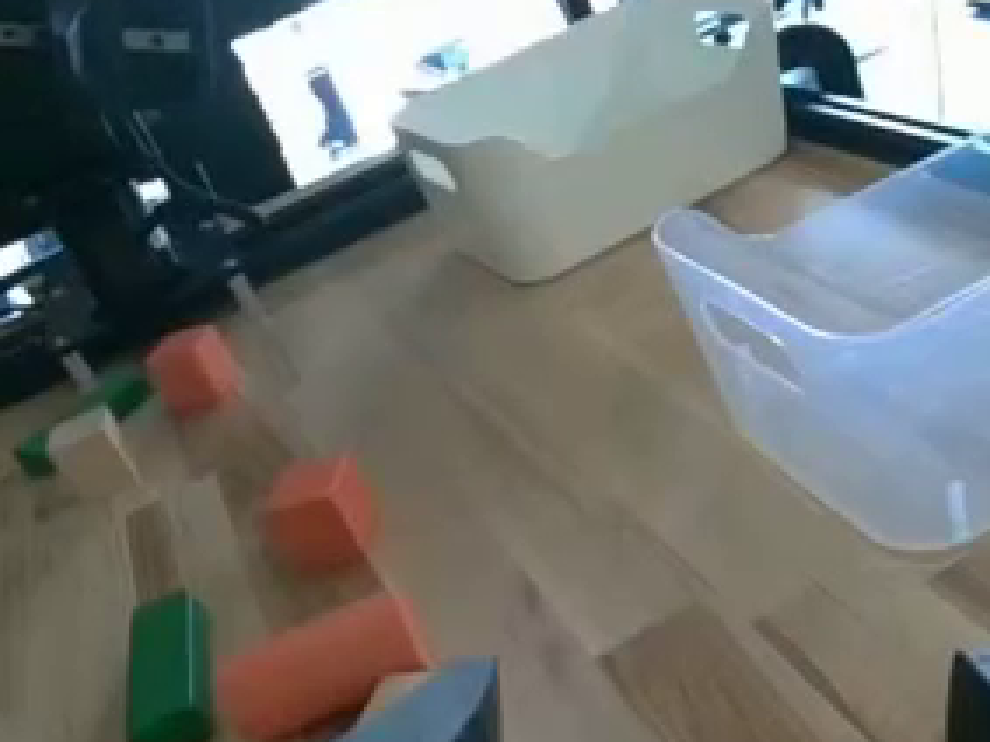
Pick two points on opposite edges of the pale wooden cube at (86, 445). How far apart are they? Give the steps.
Real size ≈ 4.0 cm
Opposite edges: (74, 416), (107, 493)
Size in pixels = sqrt((107 - 74)^2 + (493 - 416)^2) = 84 px
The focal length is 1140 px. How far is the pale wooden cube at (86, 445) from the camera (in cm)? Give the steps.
Depth = focal length * real size / size in pixels = 1140 * 4.0 / 84 = 54.3 cm
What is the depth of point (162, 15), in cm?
53.5
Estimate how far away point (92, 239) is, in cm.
67.0
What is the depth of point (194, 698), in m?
0.369
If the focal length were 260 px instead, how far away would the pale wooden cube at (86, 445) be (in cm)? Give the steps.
Depth = focal length * real size / size in pixels = 260 * 4.0 / 84 = 12.4 cm
